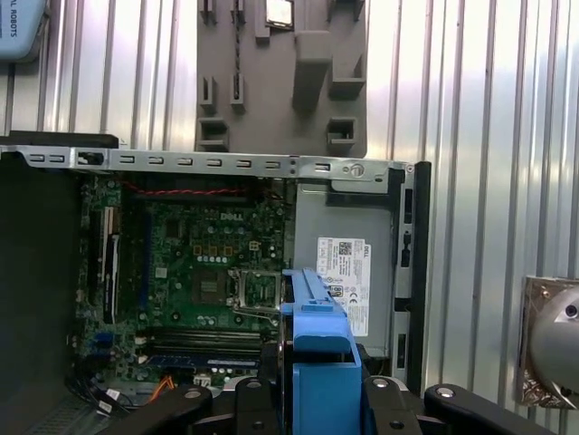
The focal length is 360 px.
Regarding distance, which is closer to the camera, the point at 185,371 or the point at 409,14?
the point at 185,371

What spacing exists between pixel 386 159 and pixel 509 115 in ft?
0.551

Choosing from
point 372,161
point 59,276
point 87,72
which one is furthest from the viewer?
point 87,72

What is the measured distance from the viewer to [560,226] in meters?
0.449

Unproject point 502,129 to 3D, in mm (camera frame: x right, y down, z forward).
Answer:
(273, -117, 451)

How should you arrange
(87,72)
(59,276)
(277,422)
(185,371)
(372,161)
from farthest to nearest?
(87,72) > (185,371) > (59,276) > (372,161) > (277,422)

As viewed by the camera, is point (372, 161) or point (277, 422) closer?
point (277, 422)

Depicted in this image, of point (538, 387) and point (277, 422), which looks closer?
point (277, 422)

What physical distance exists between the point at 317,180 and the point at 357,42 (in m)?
0.259

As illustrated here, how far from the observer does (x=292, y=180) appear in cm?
29.1

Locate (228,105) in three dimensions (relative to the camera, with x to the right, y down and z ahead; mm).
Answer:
(-72, -142, 440)

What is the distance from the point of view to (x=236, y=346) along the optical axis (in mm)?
419

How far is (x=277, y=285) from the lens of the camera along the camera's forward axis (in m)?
0.419

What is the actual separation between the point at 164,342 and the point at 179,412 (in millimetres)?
353

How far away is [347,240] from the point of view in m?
0.286

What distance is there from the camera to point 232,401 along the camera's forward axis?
0.109 meters

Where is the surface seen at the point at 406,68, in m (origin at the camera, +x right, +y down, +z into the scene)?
(0.151, -0.193, 0.450)

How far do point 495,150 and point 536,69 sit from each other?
118 mm

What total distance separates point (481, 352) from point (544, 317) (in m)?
0.084

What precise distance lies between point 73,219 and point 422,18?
1.623 feet

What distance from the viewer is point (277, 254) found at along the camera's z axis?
425mm

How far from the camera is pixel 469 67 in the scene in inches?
17.77

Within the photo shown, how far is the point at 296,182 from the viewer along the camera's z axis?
29.1cm
